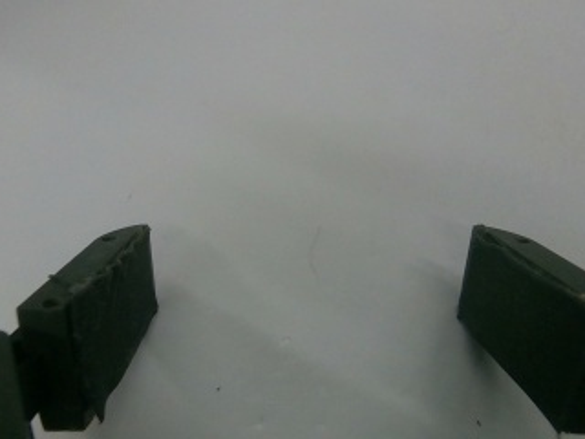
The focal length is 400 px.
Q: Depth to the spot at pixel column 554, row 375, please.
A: approximately 0.068m
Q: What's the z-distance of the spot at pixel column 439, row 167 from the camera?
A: approximately 0.125m
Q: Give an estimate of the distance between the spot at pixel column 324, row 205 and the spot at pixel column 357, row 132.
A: approximately 0.030m
